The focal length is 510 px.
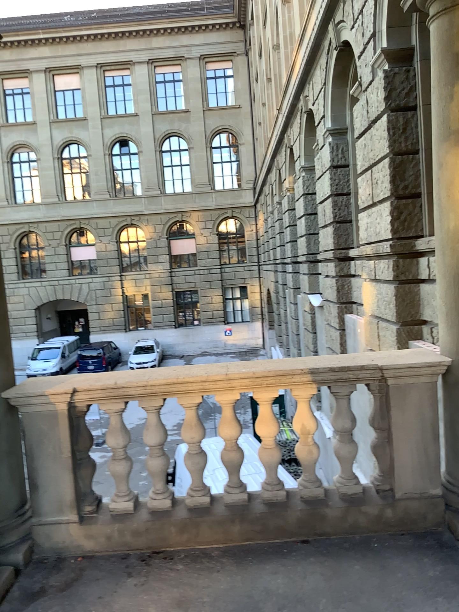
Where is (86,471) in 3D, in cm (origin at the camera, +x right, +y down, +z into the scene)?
(-85, 102, 302)

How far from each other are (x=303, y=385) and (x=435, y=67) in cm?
196

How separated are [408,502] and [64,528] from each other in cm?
200

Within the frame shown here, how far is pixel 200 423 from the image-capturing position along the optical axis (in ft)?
9.75

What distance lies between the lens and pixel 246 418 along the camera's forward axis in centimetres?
297

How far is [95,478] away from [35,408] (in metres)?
0.55

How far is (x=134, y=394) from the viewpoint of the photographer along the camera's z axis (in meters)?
2.95

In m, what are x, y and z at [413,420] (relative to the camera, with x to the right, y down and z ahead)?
(1.06, 0.69, 2.89)

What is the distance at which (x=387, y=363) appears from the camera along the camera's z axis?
2.84 metres

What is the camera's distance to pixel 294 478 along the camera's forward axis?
298 cm

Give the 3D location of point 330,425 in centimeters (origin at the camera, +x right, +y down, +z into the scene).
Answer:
(60, 74, 298)

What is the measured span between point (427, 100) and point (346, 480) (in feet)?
7.55

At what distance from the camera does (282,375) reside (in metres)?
2.94

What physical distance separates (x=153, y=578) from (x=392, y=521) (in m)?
1.37

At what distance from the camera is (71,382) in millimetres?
2953

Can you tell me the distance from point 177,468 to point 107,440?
17.6 inches

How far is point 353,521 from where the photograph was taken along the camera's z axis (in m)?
2.92

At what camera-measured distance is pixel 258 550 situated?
2.82 meters
